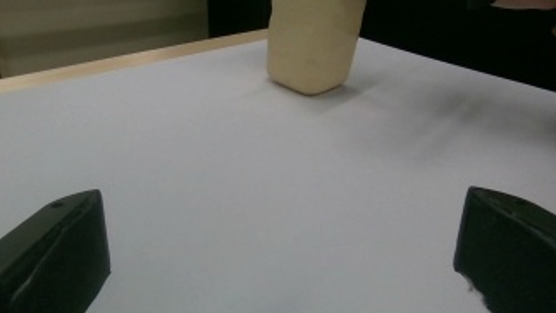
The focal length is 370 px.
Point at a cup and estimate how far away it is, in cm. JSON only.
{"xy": [315, 31], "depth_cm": 38.1}
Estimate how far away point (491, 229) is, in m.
0.082
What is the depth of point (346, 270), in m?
0.221
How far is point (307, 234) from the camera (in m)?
0.244
